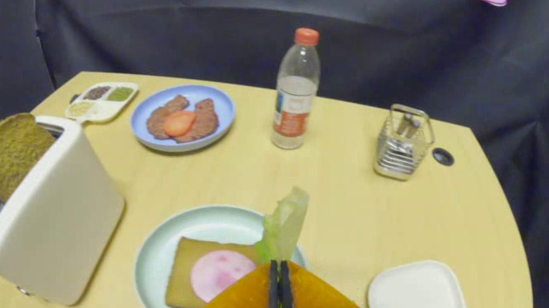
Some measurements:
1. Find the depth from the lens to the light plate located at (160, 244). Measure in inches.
~11.4 in
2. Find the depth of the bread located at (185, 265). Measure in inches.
~10.2 in
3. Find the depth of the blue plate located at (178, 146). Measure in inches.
~16.4 in
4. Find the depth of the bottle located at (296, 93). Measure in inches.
~15.5 in
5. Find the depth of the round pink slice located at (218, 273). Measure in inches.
~10.0 in
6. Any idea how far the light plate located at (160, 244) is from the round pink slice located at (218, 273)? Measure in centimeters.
~9.2 cm
